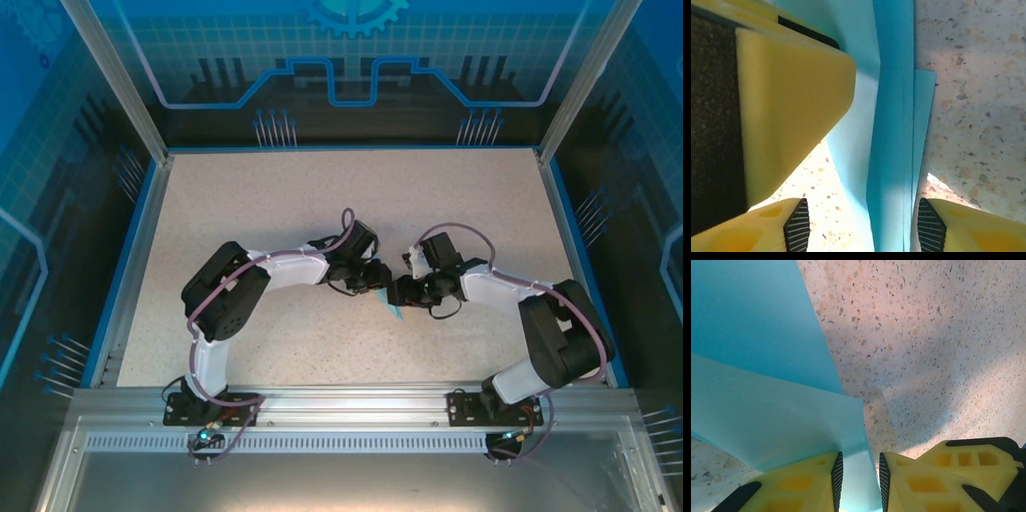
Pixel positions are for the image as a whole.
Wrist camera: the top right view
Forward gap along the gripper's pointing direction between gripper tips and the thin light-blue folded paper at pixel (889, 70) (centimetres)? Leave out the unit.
3.4
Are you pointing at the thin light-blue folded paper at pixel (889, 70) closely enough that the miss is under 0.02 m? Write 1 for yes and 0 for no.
0
